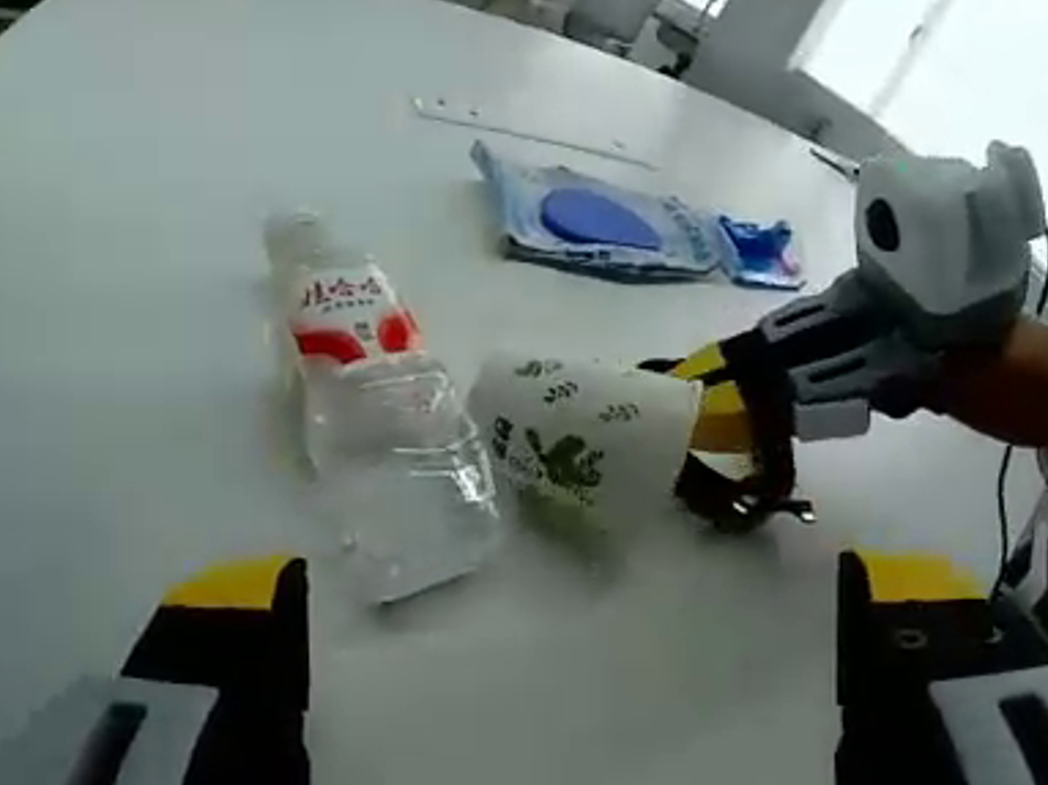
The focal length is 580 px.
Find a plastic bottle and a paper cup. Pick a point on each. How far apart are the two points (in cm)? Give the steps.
Plastic bottle: at (395, 444), depth ≈ 17.6 cm
Paper cup: at (589, 436), depth ≈ 19.3 cm
Offset across the image ≈ 6.3 cm
Depth offset = 19.3 - 17.6 = 1.7 cm
Total distance = √(offset across the image² + depth offset²) = √(6.3² + 1.7²) = 6.5 cm
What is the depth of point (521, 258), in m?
0.379
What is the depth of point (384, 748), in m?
0.131
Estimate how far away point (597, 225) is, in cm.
43.9
